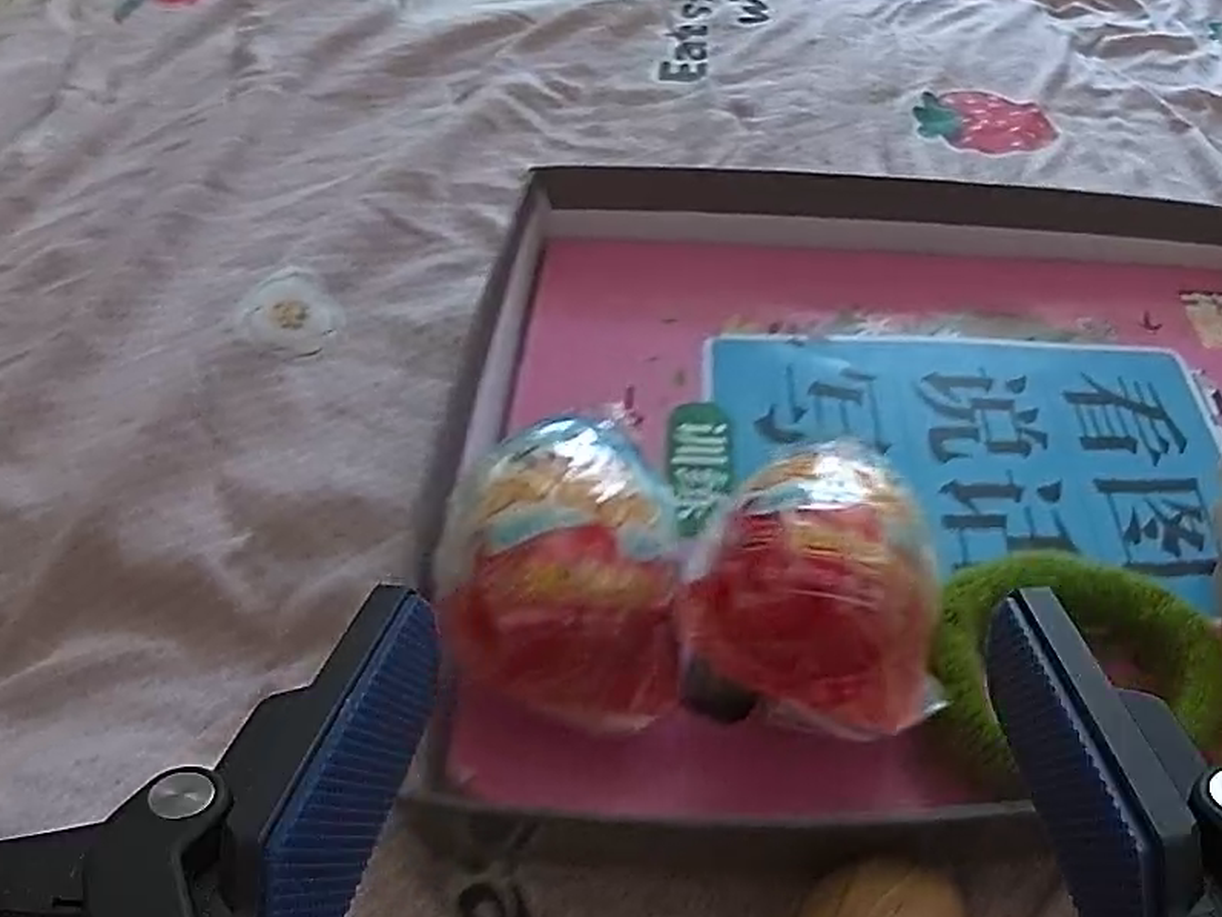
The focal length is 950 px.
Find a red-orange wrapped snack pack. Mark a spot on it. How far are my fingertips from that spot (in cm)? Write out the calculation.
Where the fingertips would meet: at (720, 599), depth ~ 13.1 cm
Red-orange wrapped snack pack: at (693, 598), depth ~ 19.1 cm
Ahead = object depth - fingertip depth = 19.1 - 13.1 = 6.0 cm
Right of the fingertips ~ -0.6 cm
Down from the fingertips ~ 1.6 cm
Distance = sqrt(ahead**2 + right**2 + down**2) = sqrt(6.0**2 + (-0.6)**2 + 1.6**2) = 6.2 cm
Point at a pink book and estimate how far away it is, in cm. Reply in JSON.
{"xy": [616, 298], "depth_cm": 31.7}
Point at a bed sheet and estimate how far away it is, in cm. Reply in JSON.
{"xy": [125, 298], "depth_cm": 28.4}
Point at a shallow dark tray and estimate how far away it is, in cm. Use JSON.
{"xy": [570, 198], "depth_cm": 33.2}
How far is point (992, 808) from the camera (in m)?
0.163
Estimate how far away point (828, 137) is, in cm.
40.6
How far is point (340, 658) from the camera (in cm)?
9.5
